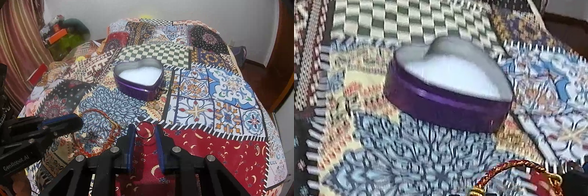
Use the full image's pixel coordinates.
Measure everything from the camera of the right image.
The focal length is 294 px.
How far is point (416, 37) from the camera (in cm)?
30.4
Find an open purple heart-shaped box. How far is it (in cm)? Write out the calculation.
Position in the image: (448, 104)
Endpoints: (389, 65), (512, 99)
Span in pixels = √((512 - 389)² + (99 - 65)²) = 128 px
Actual span ≈ 9.8 cm
Depth = focal length × actual span / span in pixels = 294 × 9.8 / 128 = 22.5 cm
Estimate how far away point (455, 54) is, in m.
0.257
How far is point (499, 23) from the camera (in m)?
0.398
